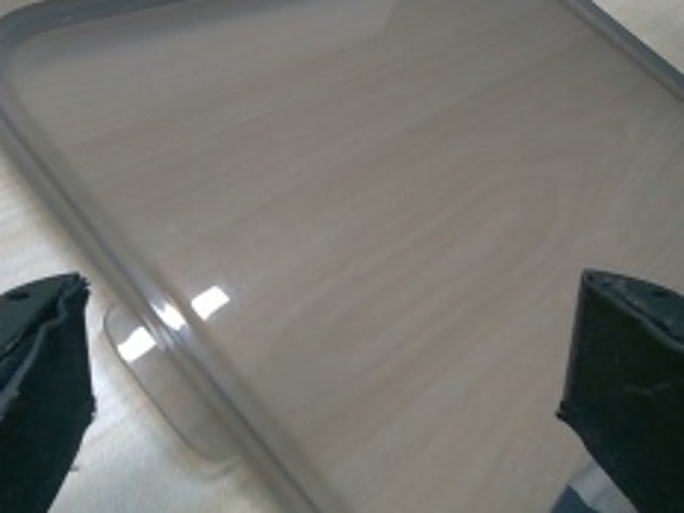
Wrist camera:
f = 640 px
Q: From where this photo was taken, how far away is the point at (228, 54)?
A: The depth is 21.8 cm.
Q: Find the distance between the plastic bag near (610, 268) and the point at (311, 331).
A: I can't answer that: there isn't a plastic bag in the photo.
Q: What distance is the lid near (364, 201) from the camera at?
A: It's roughly 20.2 cm from the lens.
